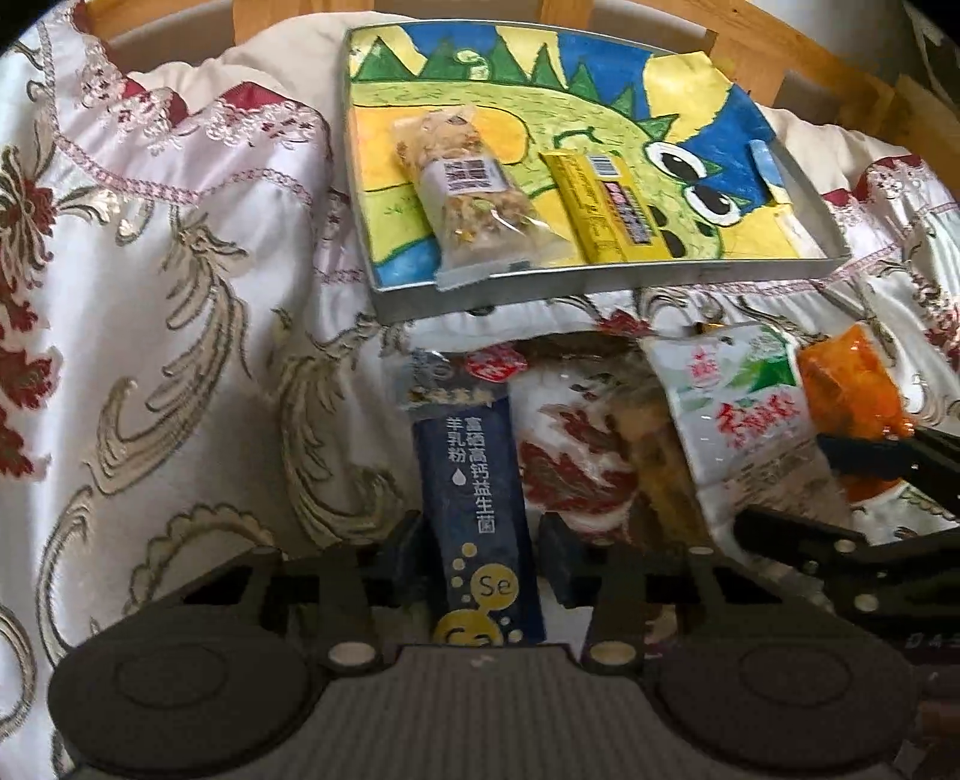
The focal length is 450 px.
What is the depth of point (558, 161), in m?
0.239
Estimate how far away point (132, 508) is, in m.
0.100
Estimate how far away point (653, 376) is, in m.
0.166
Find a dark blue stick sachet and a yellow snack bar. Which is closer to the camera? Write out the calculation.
Dark blue stick sachet: at (474, 510), depth ≈ 13.6 cm
Yellow snack bar: at (611, 220), depth ≈ 22.6 cm
Depths: 13.6 < 22.6
Closer: dark blue stick sachet
